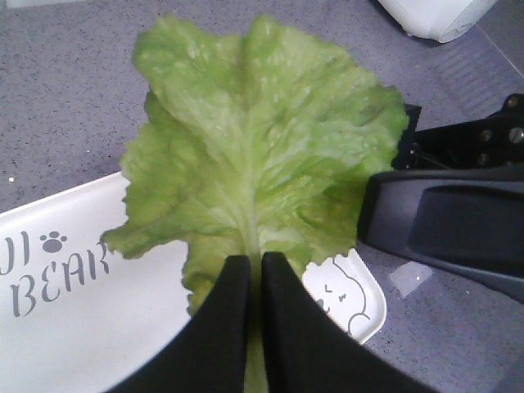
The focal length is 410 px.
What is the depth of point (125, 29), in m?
0.517
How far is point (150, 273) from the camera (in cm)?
37.9
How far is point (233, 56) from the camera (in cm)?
16.0
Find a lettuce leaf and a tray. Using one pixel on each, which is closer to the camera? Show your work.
Lettuce leaf: pixel (264, 138), depth: about 14.5 cm
Tray: pixel (88, 314), depth: about 34.6 cm
Comparison: 14.5 < 34.6
Answer: lettuce leaf
